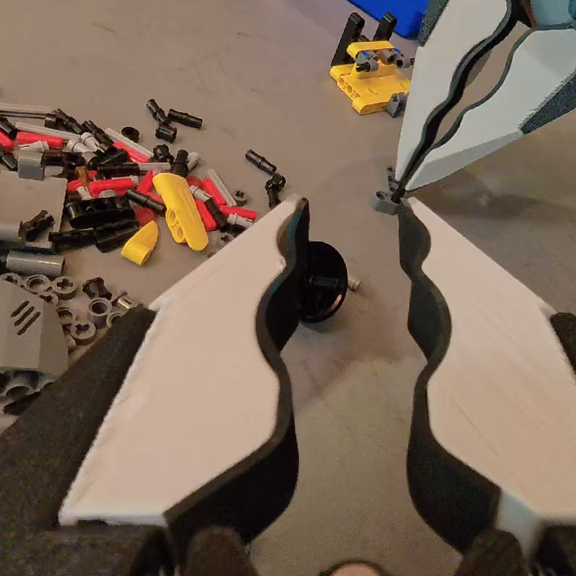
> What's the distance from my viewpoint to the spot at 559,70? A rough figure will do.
Around 8 in.
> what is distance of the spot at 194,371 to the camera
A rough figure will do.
Around 3 in.
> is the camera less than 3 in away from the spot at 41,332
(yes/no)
No.
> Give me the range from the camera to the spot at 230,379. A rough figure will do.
Around 3 in.
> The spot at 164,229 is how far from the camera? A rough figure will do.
Around 9 in.
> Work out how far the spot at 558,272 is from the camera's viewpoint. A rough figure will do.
Around 11 in.
